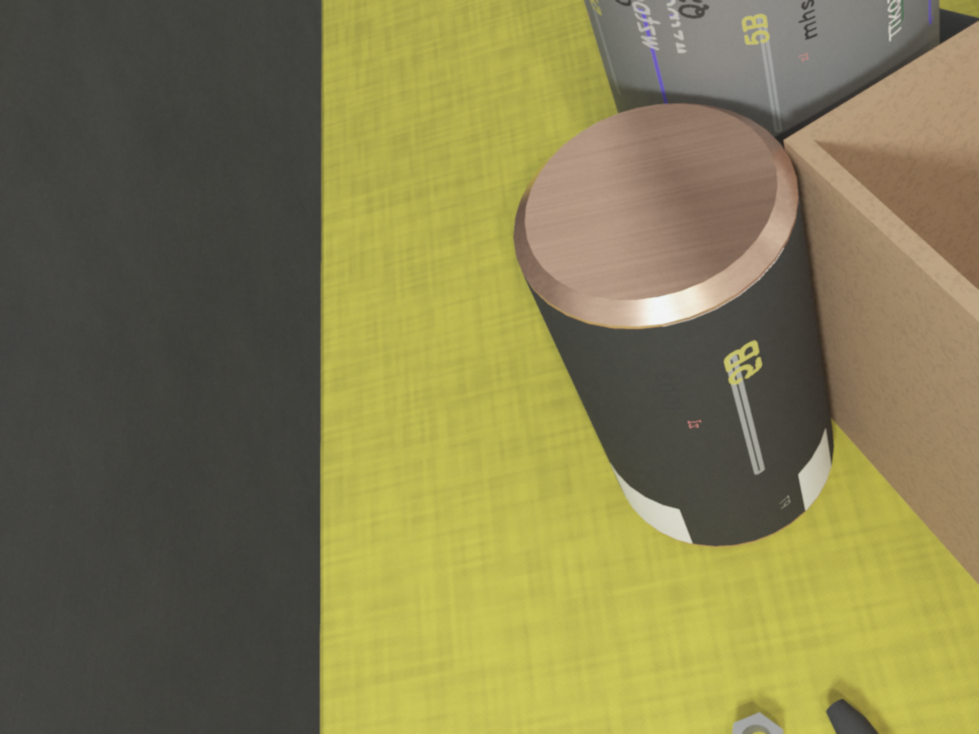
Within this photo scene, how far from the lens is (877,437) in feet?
1.078

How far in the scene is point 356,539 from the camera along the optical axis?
38.8 cm

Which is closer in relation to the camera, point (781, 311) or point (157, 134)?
point (781, 311)

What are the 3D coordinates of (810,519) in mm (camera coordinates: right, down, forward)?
(94, 45, 344)

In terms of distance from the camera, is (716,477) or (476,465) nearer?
(716,477)

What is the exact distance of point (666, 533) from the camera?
34.9cm

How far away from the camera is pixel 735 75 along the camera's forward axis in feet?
0.907

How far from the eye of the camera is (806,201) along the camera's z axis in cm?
27.7

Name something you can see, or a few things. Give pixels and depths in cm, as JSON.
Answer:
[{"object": "can", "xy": [685, 316], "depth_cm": 25.2}]

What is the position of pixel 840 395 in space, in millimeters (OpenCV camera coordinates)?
(101, 8, 338)

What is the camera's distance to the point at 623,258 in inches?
10.27

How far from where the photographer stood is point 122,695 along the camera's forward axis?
0.544 m

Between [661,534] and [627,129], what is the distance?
0.132 m

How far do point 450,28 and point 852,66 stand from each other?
27.4 cm

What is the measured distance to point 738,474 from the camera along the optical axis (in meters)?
0.309

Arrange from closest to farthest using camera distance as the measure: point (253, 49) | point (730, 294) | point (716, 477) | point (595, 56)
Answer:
point (730, 294) < point (716, 477) < point (595, 56) < point (253, 49)

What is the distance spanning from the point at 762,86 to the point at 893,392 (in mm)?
83

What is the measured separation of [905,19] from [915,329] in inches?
2.99
